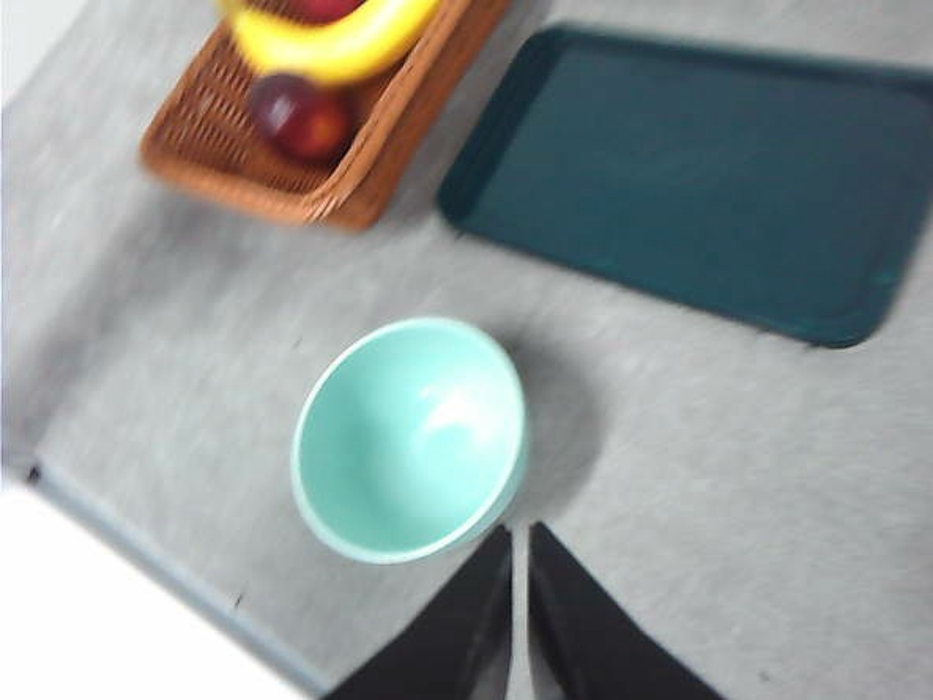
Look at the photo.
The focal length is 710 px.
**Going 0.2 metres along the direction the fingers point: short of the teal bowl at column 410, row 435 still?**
yes

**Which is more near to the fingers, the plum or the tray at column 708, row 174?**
the tray

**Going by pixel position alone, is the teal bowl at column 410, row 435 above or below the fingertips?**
above

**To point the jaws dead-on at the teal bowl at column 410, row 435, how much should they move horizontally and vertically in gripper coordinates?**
left: 0.058 metres, down: 0.098 metres

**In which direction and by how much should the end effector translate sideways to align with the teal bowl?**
left: 0.058 metres

